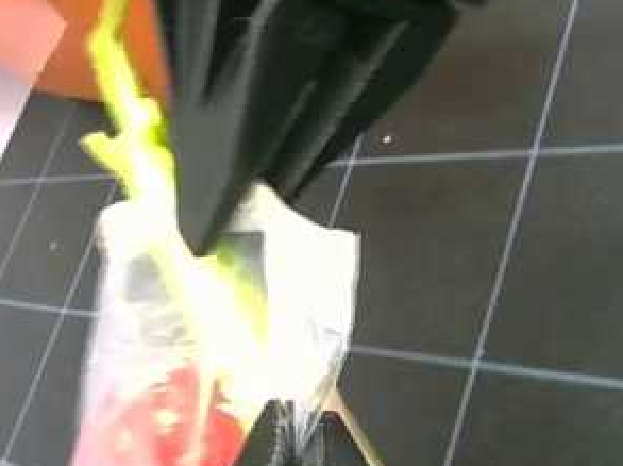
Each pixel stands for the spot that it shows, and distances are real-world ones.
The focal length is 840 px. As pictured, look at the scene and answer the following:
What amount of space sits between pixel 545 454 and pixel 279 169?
166mm

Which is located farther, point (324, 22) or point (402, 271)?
point (402, 271)

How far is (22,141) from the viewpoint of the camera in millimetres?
725

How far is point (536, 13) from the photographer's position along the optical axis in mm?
425

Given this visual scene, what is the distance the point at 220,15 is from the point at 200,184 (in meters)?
0.04

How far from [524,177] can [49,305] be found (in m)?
0.35

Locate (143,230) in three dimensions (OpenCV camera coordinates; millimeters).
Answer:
(-48, 0, 241)

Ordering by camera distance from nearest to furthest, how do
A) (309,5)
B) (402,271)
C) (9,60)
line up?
1. (309,5)
2. (402,271)
3. (9,60)

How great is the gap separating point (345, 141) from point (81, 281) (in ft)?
1.28

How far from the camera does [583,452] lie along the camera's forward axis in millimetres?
305

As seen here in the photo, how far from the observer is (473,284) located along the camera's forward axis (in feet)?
1.22

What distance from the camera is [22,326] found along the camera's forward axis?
592 millimetres

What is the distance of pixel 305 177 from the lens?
0.23 meters

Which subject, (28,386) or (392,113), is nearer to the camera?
(392,113)

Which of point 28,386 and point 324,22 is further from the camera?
point 28,386

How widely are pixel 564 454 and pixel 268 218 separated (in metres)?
0.17

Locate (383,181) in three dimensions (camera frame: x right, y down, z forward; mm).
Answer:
(37, -25, 436)

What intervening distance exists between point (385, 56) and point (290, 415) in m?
0.10

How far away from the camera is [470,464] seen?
0.33 meters

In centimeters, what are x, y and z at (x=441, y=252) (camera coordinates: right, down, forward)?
(6.1, 0.9, 39.1)

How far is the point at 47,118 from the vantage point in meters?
0.72

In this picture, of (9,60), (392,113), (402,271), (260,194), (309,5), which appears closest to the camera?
(309,5)

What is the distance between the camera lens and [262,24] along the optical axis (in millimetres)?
182
